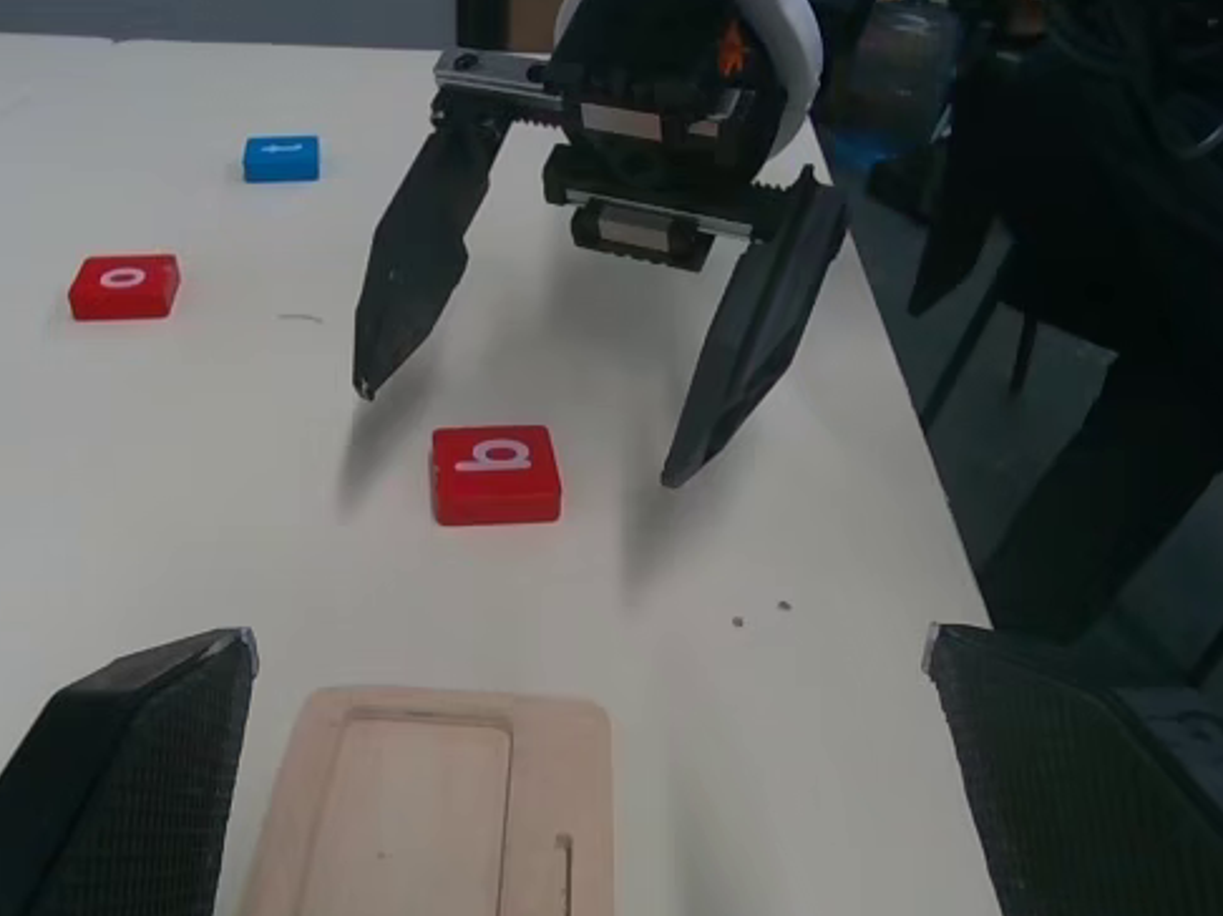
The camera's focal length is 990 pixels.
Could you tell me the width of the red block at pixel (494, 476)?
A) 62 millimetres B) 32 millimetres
B)
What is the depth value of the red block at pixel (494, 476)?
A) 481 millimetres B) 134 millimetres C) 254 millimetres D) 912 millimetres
C)
